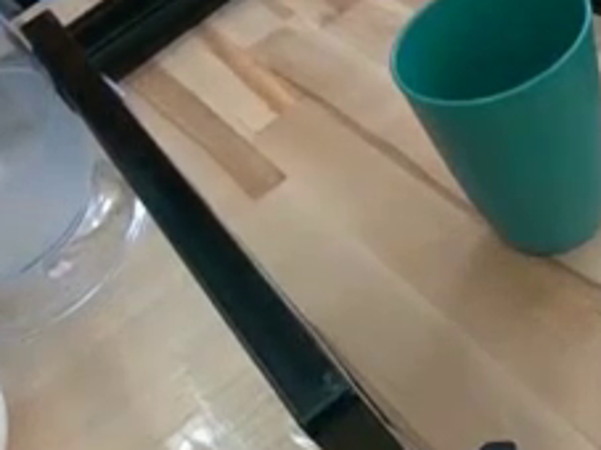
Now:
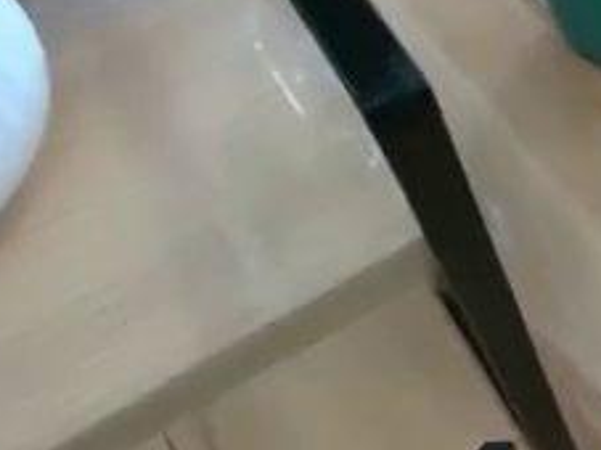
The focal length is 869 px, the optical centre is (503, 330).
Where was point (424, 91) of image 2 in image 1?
[354, 396]
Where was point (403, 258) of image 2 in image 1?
out of view
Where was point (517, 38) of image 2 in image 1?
[457, 243]
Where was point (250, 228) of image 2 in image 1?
out of view
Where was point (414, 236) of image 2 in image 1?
out of view
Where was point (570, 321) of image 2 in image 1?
out of view
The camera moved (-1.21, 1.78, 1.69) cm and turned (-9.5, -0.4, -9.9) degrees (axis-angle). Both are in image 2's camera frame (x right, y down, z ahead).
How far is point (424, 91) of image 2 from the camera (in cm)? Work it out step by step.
In image 1: (354, 396)
Lens distortion: small
With the camera's turn undone = (354, 396) rotated by (9.5, 0.4, 9.9) degrees = (363, 226)
Parallax in y = 226 - 91 = 135 px
Pixels from centre = 226 - 330 = -104 px
Depth = (focal length · move down - pixels from centre · move ahead) / parallax = (869 · 1.78 - (-104) · 1.69) / 135 = (1546.82 - (-175.76)) / 135 = 1722.58 / 135 = 12.8 cm
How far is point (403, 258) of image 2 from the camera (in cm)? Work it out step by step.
In image 1: out of view, so can't triangulate
Depth ≈ 15.7 cm
